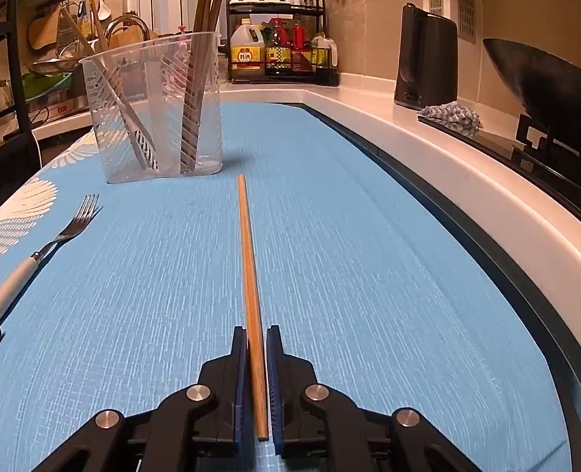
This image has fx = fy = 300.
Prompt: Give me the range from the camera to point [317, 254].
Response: approximately 19.0 cm

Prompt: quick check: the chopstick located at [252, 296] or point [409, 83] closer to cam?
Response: the chopstick located at [252, 296]

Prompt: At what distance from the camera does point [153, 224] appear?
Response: approximately 21.4 cm

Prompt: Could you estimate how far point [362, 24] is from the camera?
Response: approximately 76.0 cm

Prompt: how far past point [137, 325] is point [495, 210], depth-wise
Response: approximately 5.4 cm

